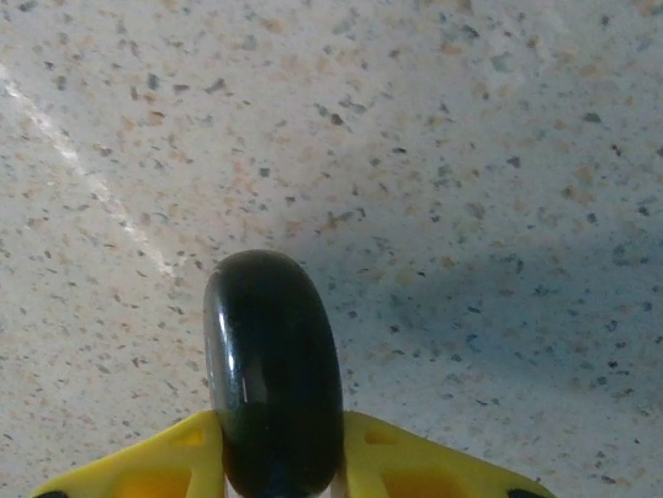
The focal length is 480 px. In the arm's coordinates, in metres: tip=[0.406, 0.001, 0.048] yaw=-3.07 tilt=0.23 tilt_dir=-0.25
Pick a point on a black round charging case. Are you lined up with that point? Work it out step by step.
Black round charging case: at (275, 377)
Spot straight below the gripper: (283, 438)
Error right in the image ~ 0.002 m
Error up in the image ~ 0.021 m
Image right, in the arm's axes = (cos(yaw), sin(yaw)) = (cos(-3.07), sin(-3.07)) = (-0.997, -0.072)
Image up, in the arm's axes = (-sin(yaw), cos(yaw)) = (0.072, -0.997)
Move = error right * image right + error up * image up = 0.002 * (-0.997, -0.072) + 0.021 * (0.072, -0.997) = (0.000, -0.021) m
Goal = tip + move = (0.406, 0.001) + (0.000, -0.021) = (0.406, -0.020) m
Distance to move = sqrt(0.000**2 + (-0.021)**2) = 0.021 m
Lined up (within 0.02 m)? 0.021 >= 0.02, so no
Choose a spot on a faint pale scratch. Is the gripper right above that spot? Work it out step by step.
Faint pale scratch: at (64, 143)
Spot straight below the gripper: (283, 438)
Error right in the image ~ -0.065 m
Error up in the image ~ 0.049 m
Image right, in the arm's axes = (cos(yaw), sin(yaw)) = (cos(-3.07), sin(-3.07)) = (-0.997, -0.072)
Image up, in the arm's axes = (-sin(yaw), cos(yaw)) = (0.072, -0.997)
Move = error right * image right + error up * image up = -0.065 * (-0.997, -0.072) + 0.049 * (0.072, -0.997) = (0.068, -0.044) m
Goal = tip + move = (0.406, 0.001) + (0.068, -0.044) = (0.474, -0.043) m
Distance to move = sqrt(0.068**2 + (-0.044)**2) = 0.081 m
Lined up (within 0.02 m)? 0.081 >= 0.02, so no
